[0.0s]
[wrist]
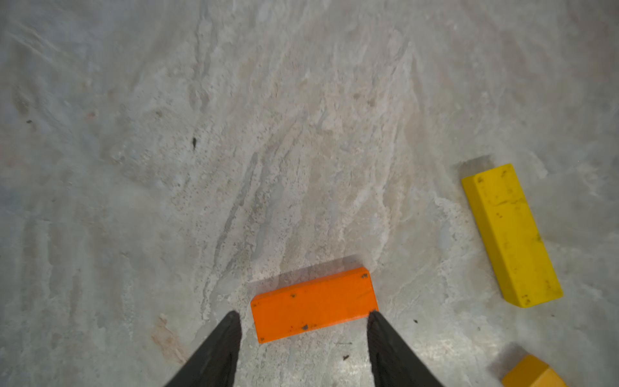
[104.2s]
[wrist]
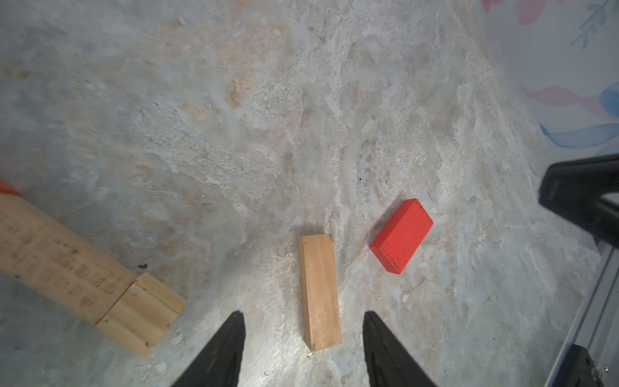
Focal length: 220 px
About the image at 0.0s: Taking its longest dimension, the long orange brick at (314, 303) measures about 9 centimeters.
